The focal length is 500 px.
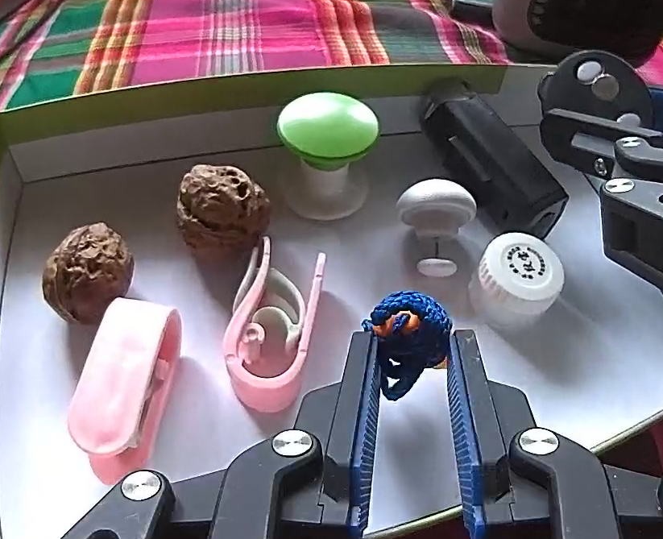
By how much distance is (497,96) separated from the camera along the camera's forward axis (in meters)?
0.187

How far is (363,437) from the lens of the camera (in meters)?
0.084

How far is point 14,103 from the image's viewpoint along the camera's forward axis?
19.5 cm

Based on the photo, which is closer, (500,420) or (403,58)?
(500,420)

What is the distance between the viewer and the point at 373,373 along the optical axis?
0.337 ft

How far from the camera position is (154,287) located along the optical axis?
0.149 meters

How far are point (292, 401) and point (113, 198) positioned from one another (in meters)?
0.098

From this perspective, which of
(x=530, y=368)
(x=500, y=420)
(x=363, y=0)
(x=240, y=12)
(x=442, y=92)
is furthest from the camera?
(x=363, y=0)

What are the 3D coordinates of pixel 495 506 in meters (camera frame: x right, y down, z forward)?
(0.024, 0.037, 0.068)

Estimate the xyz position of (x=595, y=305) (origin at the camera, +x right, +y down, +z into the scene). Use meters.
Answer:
(0.092, 0.014, 0.156)

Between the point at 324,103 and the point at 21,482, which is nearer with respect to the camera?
the point at 21,482

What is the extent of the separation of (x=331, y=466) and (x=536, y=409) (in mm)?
83

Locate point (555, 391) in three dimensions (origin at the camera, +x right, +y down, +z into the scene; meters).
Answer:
(0.067, 0.039, 0.138)

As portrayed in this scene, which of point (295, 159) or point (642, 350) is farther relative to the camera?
point (295, 159)

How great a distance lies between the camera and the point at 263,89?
164 millimetres

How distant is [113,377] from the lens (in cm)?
10.7

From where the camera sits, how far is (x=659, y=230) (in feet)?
0.271

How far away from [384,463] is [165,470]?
2.27 inches

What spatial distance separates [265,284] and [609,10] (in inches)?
9.40

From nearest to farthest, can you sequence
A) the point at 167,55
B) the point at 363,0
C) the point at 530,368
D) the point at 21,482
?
the point at 21,482 → the point at 530,368 → the point at 167,55 → the point at 363,0

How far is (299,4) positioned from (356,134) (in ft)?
0.529

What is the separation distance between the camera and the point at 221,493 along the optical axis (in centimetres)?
7.1

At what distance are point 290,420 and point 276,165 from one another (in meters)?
0.094
